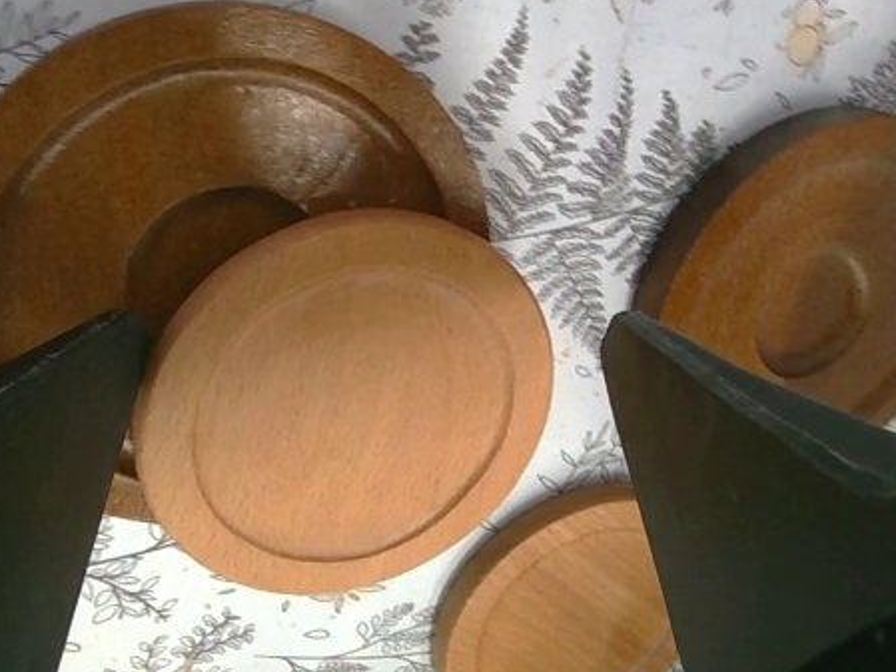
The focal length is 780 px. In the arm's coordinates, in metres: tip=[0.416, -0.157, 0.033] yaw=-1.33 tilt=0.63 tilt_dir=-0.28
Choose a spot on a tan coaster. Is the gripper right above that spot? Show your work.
Tan coaster: at (342, 405)
Spot straight below the gripper: (360, 311)
Error right in the picture ≈ -0.004 m
Error up in the picture ≈ -0.021 m
Picture right, in the arm's axes = (cos(yaw), sin(yaw)) = (cos(-1.33), sin(-1.33)) = (0.238, -0.971)
Picture up, in the arm's axes = (-sin(yaw), cos(yaw)) = (0.971, 0.238)
Move = error right × picture right + error up × picture up = -0.004 × (0.238, -0.971) + (-0.021) × (0.971, 0.238) = (-0.021, -0.001) m
New position = tip + move = (0.416, -0.157) + (-0.021, -0.001) = (0.395, -0.158) m
Length of the move = √((-0.021)² + (-0.001)²) = 0.021 m
Lined up (within 0.02 m)? 0.021 ≥ 0.02, so no
